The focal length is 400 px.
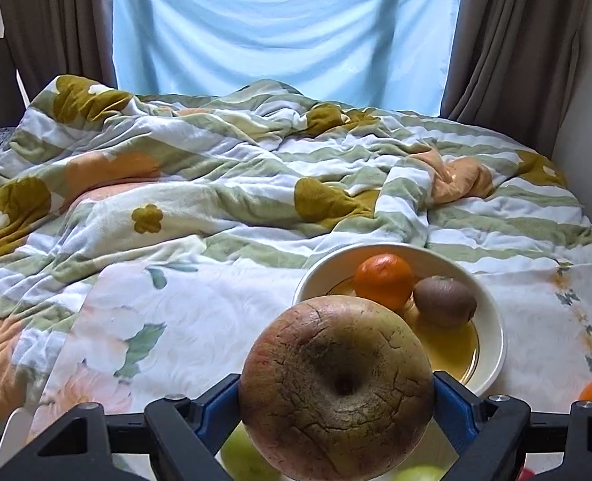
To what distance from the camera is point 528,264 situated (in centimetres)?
63.5

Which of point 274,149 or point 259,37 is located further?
point 259,37

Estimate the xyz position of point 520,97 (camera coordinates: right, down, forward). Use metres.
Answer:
(0.790, -0.546, 1.219)

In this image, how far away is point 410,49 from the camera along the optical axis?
4.380ft

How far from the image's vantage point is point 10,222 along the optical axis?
762mm

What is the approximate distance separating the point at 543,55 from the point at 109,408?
151.6 centimetres

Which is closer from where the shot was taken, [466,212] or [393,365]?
[393,365]

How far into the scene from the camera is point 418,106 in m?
1.476

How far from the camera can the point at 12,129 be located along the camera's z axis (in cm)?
104.7

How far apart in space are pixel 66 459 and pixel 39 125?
112.0cm

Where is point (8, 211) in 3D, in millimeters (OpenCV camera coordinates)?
(-682, -92, 763)

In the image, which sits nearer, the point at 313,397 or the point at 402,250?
the point at 313,397

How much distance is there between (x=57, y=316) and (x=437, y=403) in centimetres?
66.3

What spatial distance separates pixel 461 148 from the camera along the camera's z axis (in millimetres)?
1062

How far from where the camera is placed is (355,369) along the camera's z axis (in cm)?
11.4

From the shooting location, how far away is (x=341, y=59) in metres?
1.377

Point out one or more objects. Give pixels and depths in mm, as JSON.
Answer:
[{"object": "large cracked apple", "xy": [336, 392], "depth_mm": 112}]

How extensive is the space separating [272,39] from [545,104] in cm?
101.3
